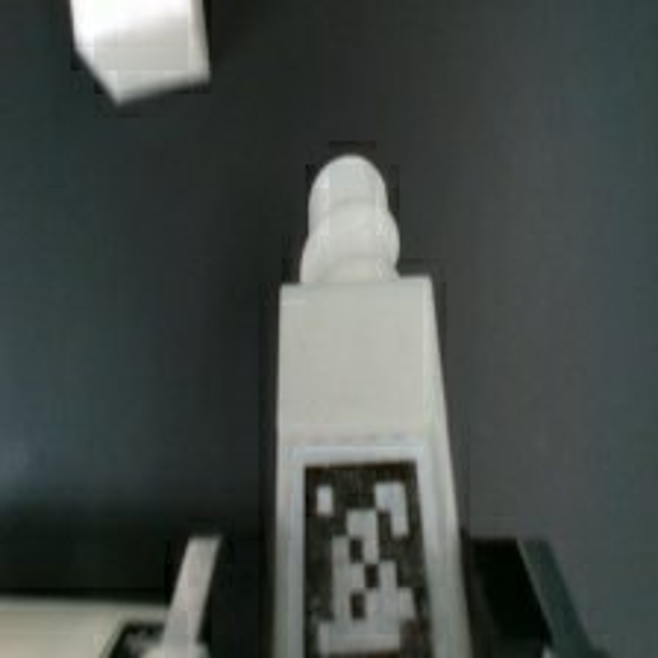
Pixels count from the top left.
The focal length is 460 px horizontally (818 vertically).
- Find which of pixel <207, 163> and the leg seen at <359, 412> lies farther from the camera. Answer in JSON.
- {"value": "pixel <207, 163>"}
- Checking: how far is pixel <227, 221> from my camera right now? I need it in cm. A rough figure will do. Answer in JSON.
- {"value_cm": 16}
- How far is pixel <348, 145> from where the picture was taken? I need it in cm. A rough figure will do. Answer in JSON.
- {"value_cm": 16}
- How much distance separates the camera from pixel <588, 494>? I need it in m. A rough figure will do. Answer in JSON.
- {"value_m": 0.17}
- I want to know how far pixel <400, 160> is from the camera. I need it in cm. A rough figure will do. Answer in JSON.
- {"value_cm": 16}
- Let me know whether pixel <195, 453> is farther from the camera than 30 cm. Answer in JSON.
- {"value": false}
